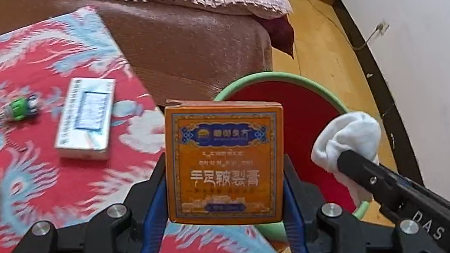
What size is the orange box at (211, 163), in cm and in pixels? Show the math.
Actual size: about 4.2 cm
Edge pixels: (166, 163), (282, 163)
Size in the image = 282 - 166 = 116 px
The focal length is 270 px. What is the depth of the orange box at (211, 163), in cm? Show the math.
Depth = focal length * actual size / size in the image = 270 * 4.2 / 116 = 9.8 cm
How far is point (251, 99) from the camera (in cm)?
39.0
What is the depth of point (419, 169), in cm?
92.4
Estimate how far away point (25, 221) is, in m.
0.156
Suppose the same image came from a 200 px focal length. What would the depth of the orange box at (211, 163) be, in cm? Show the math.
Depth = focal length * actual size / size in the image = 200 * 4.2 / 116 = 7.2 cm
